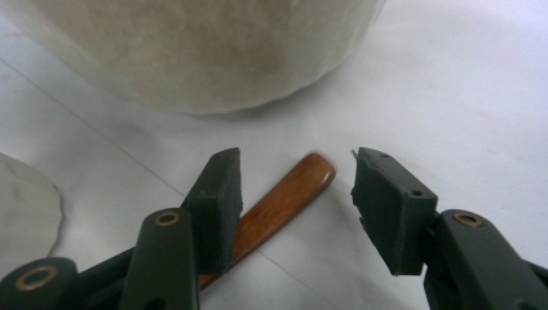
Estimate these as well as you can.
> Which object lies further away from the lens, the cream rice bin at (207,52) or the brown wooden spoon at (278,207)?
The brown wooden spoon is deeper.
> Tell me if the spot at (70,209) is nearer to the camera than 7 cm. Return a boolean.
False
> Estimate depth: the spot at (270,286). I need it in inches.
The depth is 4.3 in.
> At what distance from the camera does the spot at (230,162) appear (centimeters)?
Around 8.8 cm.
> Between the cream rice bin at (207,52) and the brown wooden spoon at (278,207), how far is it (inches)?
Roughly 2.5 in in a straight line.
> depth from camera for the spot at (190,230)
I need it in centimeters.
The depth is 6.4 cm.
